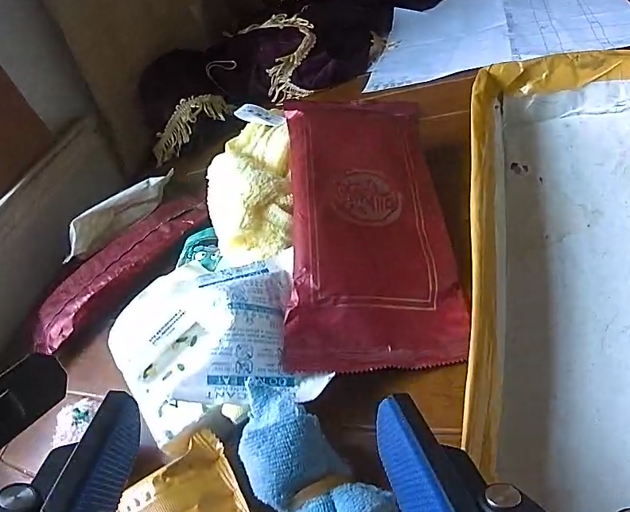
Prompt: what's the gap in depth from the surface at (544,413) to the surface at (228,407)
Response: It's 28 millimetres farther away.

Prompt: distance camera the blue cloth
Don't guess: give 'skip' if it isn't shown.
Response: Maybe 156 millimetres.

